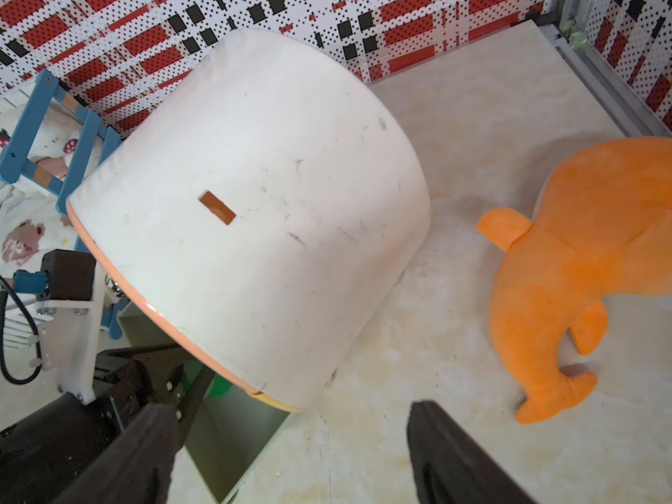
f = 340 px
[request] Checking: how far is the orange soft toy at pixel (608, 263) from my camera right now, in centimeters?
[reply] 28.3 cm.
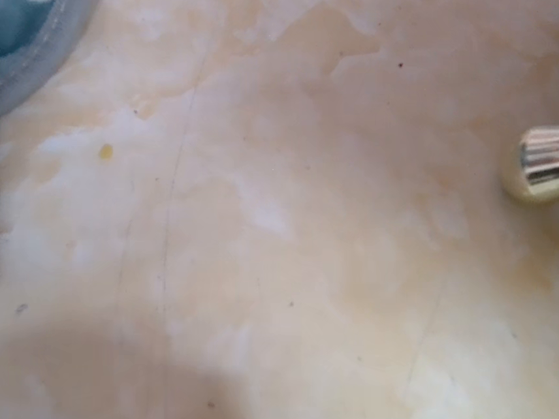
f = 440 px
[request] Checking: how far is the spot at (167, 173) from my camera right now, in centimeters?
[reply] 14.2 cm.
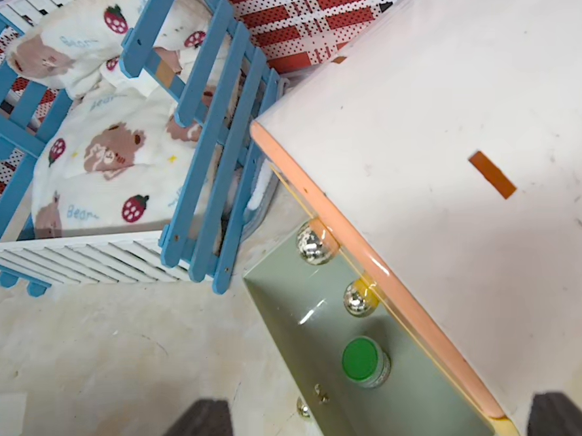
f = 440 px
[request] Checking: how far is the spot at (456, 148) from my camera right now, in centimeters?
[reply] 17.8 cm.
